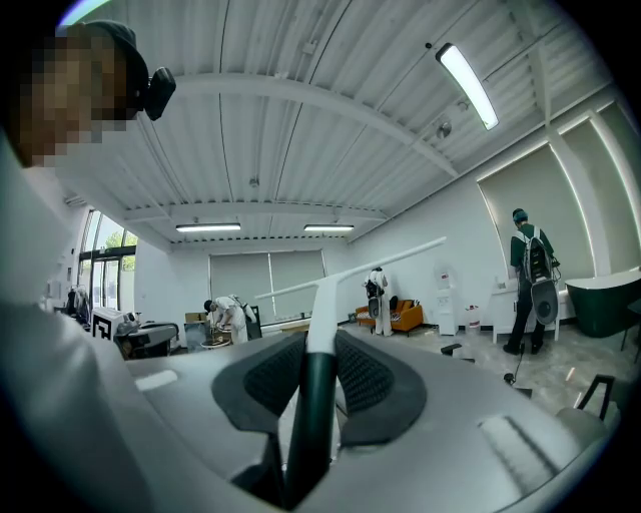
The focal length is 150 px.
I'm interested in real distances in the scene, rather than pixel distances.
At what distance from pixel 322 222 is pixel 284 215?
111.7cm

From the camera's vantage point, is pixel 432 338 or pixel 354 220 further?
pixel 354 220

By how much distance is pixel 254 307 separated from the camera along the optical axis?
11.951 ft

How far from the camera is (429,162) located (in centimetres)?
199.2

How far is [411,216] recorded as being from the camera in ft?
10.728

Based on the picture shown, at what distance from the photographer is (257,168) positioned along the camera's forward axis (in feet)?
5.987

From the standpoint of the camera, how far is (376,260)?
449.7cm

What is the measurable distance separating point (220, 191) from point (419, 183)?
3.710m

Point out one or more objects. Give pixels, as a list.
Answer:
- handle [317, 331]

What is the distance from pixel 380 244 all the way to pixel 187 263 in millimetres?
5742

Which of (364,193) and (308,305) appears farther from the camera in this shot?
(308,305)

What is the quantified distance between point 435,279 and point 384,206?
207.2cm

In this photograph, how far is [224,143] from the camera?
130.6 cm

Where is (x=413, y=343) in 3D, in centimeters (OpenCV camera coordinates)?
(183.7, 166.1, 245.2)

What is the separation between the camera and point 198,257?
3809 mm

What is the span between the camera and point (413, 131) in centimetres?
141.3

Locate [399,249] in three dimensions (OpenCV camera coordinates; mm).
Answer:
(2099, -215, 3697)
